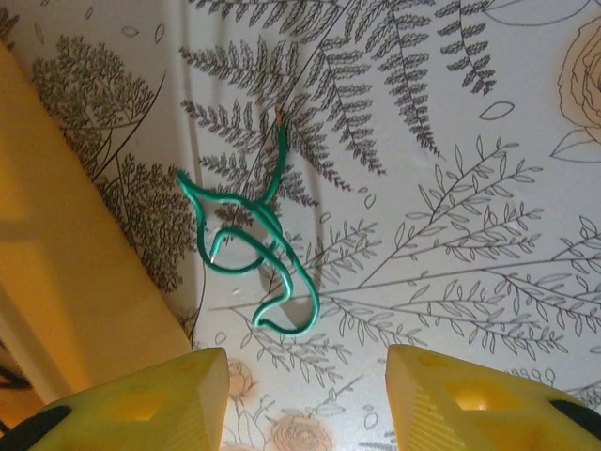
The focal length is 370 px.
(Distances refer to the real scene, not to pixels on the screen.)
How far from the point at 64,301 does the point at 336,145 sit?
3.81 inches

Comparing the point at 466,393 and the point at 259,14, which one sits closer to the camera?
the point at 466,393

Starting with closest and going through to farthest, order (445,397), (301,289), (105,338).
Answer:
(445,397), (105,338), (301,289)

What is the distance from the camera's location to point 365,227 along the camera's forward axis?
0.418 feet

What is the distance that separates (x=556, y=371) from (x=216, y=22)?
0.541ft

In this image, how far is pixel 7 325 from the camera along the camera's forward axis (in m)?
0.091

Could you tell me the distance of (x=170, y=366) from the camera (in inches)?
3.12

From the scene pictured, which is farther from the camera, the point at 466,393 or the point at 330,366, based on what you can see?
the point at 330,366

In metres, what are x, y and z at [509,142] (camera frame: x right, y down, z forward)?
(0.062, -0.025, 0.109)

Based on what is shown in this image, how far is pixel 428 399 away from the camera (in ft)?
0.213

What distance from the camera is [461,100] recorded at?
110mm

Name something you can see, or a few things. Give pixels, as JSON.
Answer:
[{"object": "short green cable", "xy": [282, 248]}]

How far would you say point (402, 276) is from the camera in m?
0.128

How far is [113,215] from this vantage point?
0.505 feet

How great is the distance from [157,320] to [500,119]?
139mm

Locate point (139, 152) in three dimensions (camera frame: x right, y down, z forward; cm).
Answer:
(-6.4, -2.9, 14.4)

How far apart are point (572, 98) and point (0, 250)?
16.4 centimetres

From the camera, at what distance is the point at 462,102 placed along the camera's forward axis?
110mm
